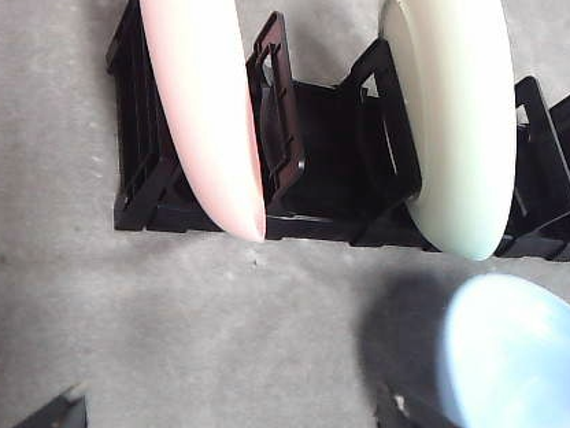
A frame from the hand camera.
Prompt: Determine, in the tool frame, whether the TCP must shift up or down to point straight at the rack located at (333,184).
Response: In the end effector's frame, pointing straight at the rack located at (333,184) requires the gripper to move down.

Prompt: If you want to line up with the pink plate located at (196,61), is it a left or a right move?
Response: Left, no doubt.

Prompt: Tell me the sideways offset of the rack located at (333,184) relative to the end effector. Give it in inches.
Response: About 2.6 in to the right, I think.

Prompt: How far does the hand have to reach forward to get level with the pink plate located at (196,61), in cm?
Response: That'd be 14.9 cm.

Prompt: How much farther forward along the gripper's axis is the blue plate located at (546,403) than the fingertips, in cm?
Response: I'd say 22.1 cm.

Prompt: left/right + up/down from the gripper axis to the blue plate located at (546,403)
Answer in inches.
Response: You'd move 7.5 in to the right and 5.9 in down.

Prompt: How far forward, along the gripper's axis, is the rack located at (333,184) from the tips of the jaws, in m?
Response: Close to 0.301 m.

